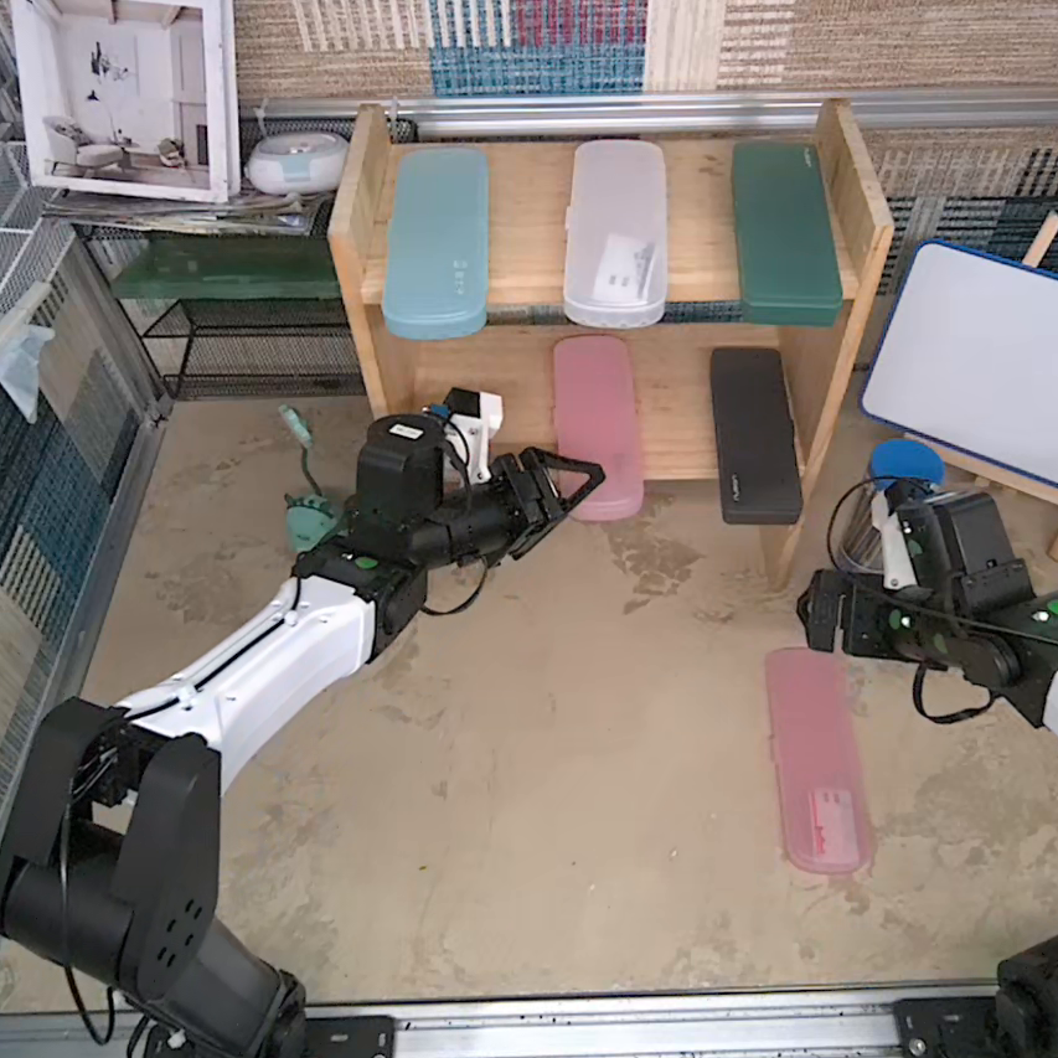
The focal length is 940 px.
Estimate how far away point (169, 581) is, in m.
1.048
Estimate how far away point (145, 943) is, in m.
0.441
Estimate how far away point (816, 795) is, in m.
0.872
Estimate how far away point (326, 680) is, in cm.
60.2
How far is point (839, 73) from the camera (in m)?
0.956
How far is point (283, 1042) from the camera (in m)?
0.657
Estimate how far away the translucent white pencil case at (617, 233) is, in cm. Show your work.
Physical size ≈ 7.6 cm
Opposite edges: (567, 233), (667, 233)
Apparent size = 667 - 567 = 100 px
Distance = focal length × physical size / apparent size = 940 × 7.6 / 100 = 71.4 cm
